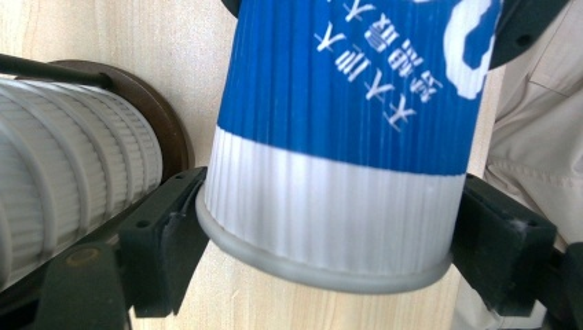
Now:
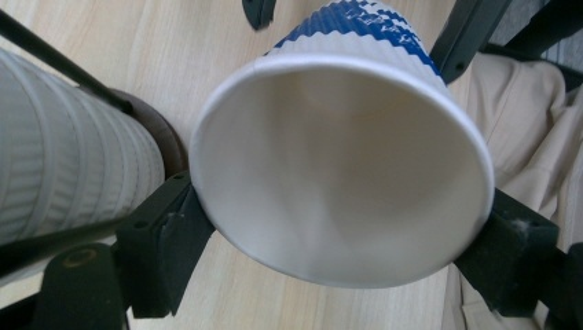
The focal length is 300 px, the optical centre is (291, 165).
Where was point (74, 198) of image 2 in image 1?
[50, 230]
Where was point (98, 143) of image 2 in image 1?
[64, 158]
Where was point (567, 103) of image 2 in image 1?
out of view
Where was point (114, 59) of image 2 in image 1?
[80, 21]
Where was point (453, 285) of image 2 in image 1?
hidden
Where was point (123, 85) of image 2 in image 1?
[97, 52]
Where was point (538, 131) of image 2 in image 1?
out of view
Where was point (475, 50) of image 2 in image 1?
moved
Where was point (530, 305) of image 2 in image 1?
on the gripper
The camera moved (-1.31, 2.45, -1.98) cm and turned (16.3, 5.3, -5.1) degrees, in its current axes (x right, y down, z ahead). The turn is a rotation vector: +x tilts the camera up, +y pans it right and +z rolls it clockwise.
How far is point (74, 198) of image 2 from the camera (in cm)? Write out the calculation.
Match in image 1: (50, 230)
Lens distortion: small
Corrected for the turn = (50, 230) rotated by (-16.3, -5.3, 5.1) degrees = (-40, 310)
Shift in x = -40 - 74 = -114 px
Pixels from centre = -40 - 291 = -331 px
Depth = (focal length · move right - pixels from centre · move ahead) / shift = (300 · (-1.31) - (-331) · (-1.98)) / (-114) = (-393 - 655.38) / (-114) = -1048.38 / (-114) = 9.2 cm
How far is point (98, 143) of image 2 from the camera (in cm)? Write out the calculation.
Match in image 1: (64, 158)
Lens distortion: small
Corrected for the turn = (64, 158) rotated by (-16.3, -5.3, 5.1) degrees = (8, 224)
Shift in x = 8 - 98 = -90 px
Pixels from centre = 8 - 291 = -283 px
Depth = (focal length · move right - pixels from centre · move ahead) / shift = (300 · (-1.31) - (-283) · (-1.98)) / (-90) = (-393 - 560.34) / (-90) = -953.34 / (-90) = 10.6 cm
